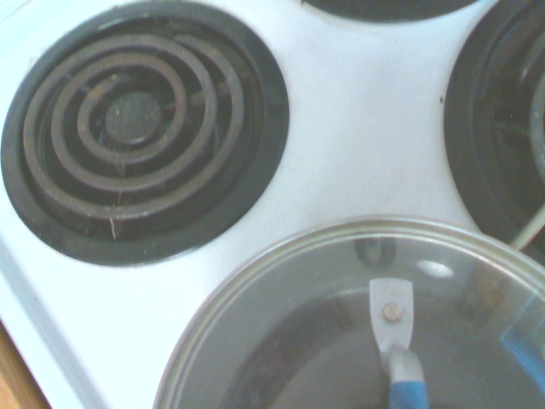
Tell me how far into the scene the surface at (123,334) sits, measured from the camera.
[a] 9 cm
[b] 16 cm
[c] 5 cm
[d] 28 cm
d

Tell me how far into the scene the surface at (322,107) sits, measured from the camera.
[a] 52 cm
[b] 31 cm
b

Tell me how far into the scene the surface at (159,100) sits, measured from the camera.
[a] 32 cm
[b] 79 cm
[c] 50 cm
a

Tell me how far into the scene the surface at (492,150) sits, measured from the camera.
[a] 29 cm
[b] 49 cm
a

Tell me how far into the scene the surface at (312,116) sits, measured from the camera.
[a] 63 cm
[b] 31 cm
b

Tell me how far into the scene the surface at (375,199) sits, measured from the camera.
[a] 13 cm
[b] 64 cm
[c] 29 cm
c

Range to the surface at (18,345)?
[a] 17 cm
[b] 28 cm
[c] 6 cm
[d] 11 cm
b

